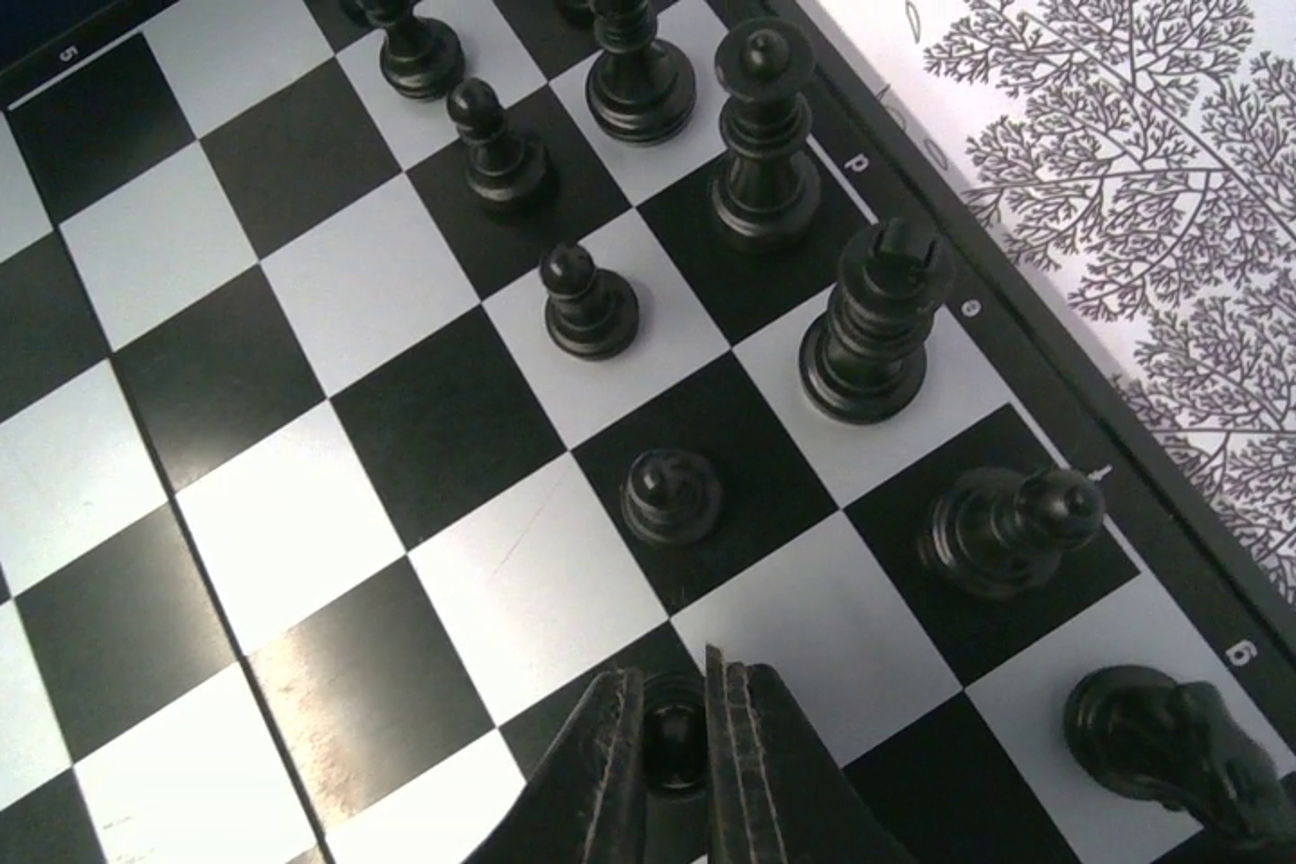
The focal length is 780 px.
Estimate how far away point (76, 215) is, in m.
0.150
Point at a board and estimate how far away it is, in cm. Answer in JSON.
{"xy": [123, 360], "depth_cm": 14.1}
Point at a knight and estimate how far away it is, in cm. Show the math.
Pixel: (1170, 742)
Opposite edges: (1069, 693), (1288, 799)
Apparent size = √((1288 − 1069)² + (799 − 693)²) = 243 px
Real size ≈ 3.1 cm
Distance = focal length × real size / apparent size = 780 × 3.1 / 243 = 10.0 cm
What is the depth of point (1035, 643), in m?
0.113
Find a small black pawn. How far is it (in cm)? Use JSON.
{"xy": [677, 731], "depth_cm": 8.6}
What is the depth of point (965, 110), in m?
0.151
